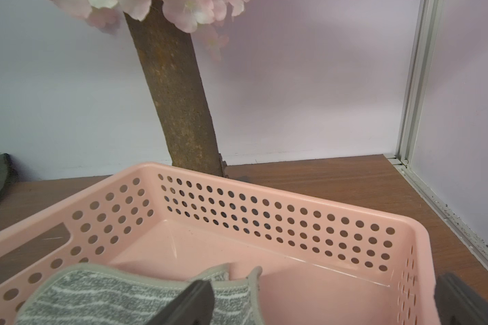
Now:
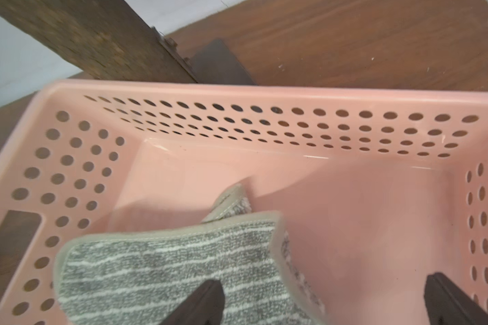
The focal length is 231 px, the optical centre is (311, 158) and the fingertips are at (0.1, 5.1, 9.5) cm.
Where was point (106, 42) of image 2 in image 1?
[198, 149]
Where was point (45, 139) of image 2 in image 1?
[118, 189]
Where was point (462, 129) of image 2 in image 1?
[388, 240]
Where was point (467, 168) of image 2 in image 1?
[397, 281]
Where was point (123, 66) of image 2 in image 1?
[196, 164]
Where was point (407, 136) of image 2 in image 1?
[356, 242]
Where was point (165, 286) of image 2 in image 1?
out of view
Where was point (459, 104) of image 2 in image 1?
[383, 218]
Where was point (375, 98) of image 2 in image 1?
[336, 206]
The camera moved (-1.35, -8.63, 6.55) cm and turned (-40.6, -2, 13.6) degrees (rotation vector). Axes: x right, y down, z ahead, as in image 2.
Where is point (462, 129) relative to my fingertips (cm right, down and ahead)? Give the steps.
Same point in image 1: (388, 240)
Lens distortion: small, but non-square pixels can throw off triangulation
Depth ≈ 13.6 cm
Right of the camera = (x − centre x) × depth / focal length = (462 − 311) × 13.6 / 231 = 8.9 cm
Down from the camera = (y − centre y) × depth / focal length = (129 − 158) × 13.6 / 231 = -1.7 cm
From the fingertips = (right, down, depth) − fingertips = (8.9, -1.7, 13.6) − (0.1, 5.1, 9.5) = (8.8, -6.8, 4.1) cm
Would the fingertips close on that exact spot? no
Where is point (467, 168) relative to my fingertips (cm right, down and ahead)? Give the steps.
Same point in image 1: (397, 281)
Lens distortion: small, but non-square pixels can throw off triangulation
Depth ≈ 15.7 cm
Right of the camera = (x − centre x) × depth / focal length = (467 − 311) × 15.7 / 231 = 10.6 cm
Down from the camera = (y − centre y) × depth / focal length = (168 − 158) × 15.7 / 231 = 0.7 cm
From the fingertips = (right, down, depth) − fingertips = (10.6, 0.7, 15.7) − (0.1, 5.1, 9.5) = (10.5, -4.4, 6.2) cm
Would the fingertips close on that exact spot? no
